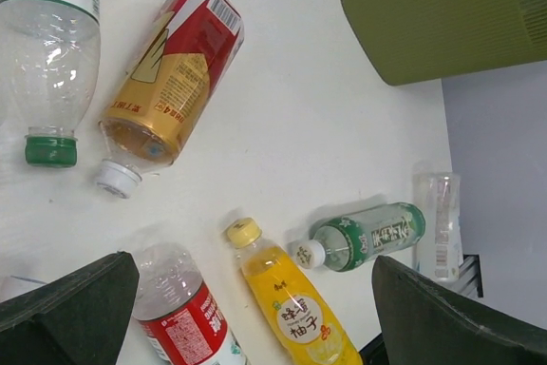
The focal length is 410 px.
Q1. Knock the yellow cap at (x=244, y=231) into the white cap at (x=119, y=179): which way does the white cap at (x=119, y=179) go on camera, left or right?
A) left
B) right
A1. A)

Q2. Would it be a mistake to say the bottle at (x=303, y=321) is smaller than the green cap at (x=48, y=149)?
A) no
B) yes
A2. B)

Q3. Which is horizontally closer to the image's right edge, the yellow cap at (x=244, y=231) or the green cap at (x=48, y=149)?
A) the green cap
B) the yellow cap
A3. B)

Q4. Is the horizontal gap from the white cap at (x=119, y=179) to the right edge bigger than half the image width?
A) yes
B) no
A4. A)

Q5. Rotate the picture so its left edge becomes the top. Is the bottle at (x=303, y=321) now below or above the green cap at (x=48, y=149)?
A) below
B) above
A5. A)

